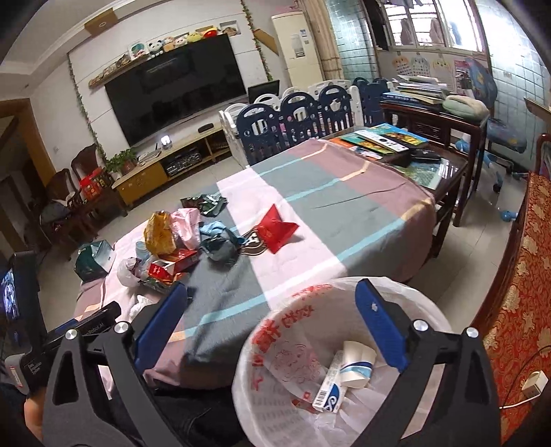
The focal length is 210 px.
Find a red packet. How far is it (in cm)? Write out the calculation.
Location: (272, 230)
Edges: (262, 219), (287, 241)
Apparent size = sqrt((287 - 262)^2 + (241 - 219)^2) = 33 px
True size ≈ 6.2 cm
Distance from the camera = focal length * true size / apparent size = 210 * 6.2 / 33 = 39.5 cm
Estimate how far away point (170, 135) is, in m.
2.295
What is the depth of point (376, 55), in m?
1.711
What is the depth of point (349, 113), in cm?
173.0
